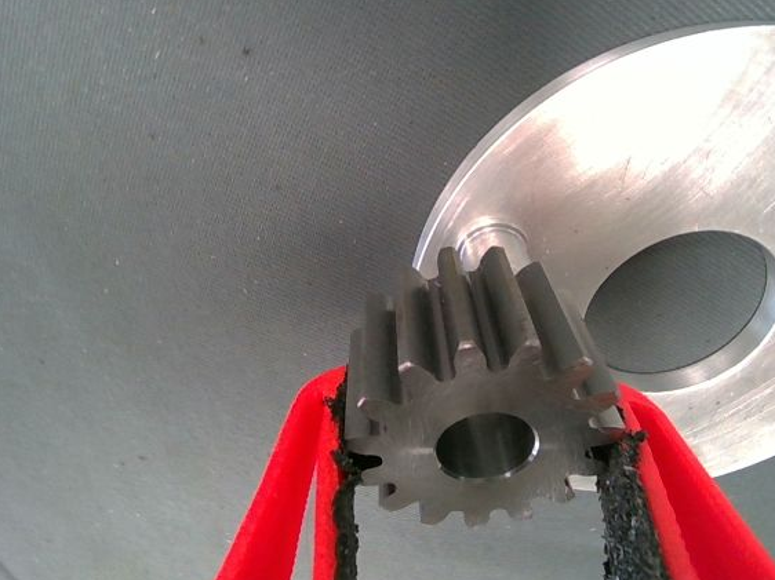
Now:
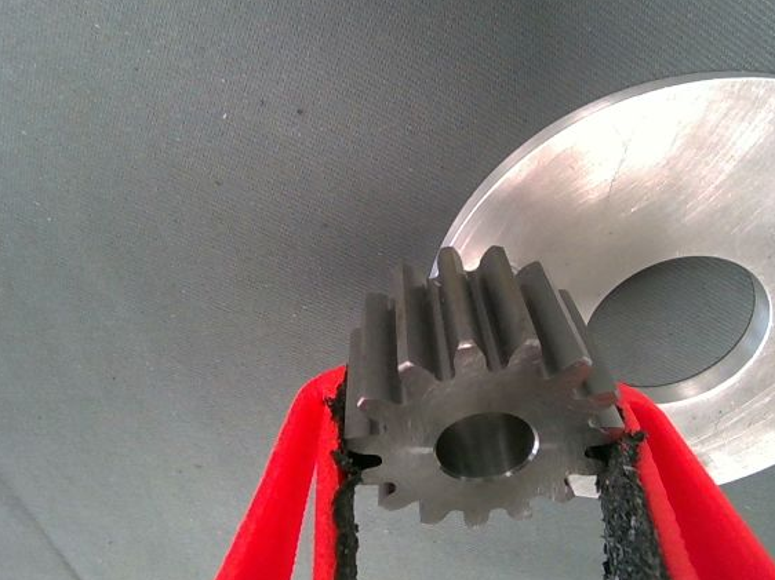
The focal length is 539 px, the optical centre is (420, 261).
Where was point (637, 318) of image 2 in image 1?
[631, 301]
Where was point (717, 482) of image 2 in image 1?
[714, 479]
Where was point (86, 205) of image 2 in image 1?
out of view
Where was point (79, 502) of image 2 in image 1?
[9, 497]
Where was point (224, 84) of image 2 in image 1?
[154, 14]
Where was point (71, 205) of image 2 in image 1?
out of view
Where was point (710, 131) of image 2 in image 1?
[726, 86]
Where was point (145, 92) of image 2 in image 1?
[58, 21]
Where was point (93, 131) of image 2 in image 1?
out of view
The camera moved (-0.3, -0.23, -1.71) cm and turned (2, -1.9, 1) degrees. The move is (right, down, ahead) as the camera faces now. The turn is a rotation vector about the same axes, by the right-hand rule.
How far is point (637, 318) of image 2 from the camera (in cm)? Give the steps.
Same point in image 1: (631, 301)
Lens distortion: small
Without the rotation = (631, 301) rotated by (-2, 1.9, -1) degrees = (653, 317)
Disparity in x = 653 - 637 = 16 px
Pixels from centre = 653 - 420 = 233 px
Depth = (focal length × move right - pixels from centre × move ahead) / disparity = (539 × (-0.3) - 233 × (-1.71)) / 16 = (-161.7 - (-398.43)) / 16 = 236.73 / 16 = 14.8 cm
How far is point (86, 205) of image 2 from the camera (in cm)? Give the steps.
Same point in image 1: out of view, so can't triangulate
Depth ≈ 13.2 cm
